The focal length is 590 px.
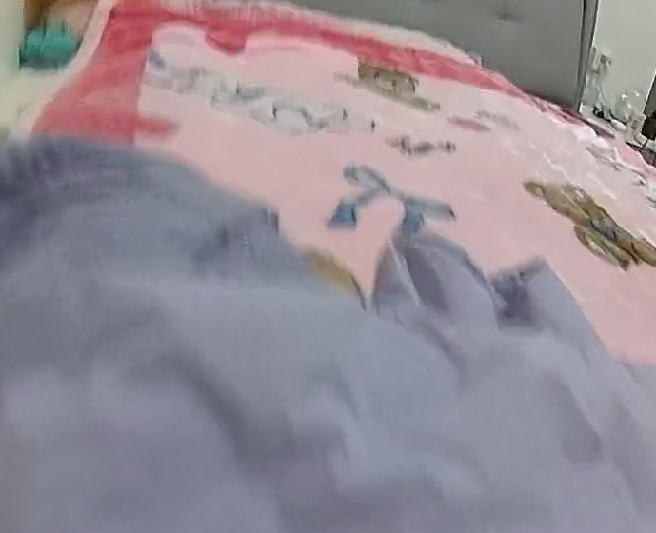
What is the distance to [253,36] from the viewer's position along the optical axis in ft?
3.831

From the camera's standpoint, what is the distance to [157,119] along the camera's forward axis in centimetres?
73.6

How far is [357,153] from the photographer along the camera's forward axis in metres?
0.758

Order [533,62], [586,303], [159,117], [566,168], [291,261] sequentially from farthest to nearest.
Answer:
[533,62]
[566,168]
[159,117]
[586,303]
[291,261]

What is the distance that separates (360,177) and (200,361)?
531 millimetres

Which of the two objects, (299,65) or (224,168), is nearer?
(224,168)

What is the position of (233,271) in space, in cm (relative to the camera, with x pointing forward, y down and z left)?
(27.1, 0.2, 4.4)

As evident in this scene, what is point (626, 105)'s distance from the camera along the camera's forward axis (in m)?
1.972

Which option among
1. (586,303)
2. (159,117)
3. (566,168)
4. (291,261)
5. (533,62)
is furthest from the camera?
(533,62)

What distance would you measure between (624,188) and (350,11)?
0.873 metres

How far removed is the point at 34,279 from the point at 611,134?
1.567 meters

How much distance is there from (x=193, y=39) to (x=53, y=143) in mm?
838

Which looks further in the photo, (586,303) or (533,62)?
(533,62)

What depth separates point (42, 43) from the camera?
1081 mm

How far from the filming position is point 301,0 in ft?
4.780

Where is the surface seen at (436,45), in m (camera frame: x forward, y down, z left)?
(1.417, -0.573, -0.290)

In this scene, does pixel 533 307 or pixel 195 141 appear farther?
pixel 195 141

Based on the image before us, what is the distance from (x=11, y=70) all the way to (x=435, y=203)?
3.026ft

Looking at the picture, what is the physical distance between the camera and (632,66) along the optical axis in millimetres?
1943

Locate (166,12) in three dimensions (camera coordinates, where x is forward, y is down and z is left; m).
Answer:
(1.128, -0.551, 0.311)

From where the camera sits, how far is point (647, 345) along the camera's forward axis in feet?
1.762

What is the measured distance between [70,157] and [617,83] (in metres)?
2.173

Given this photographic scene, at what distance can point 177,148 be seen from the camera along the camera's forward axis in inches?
26.04
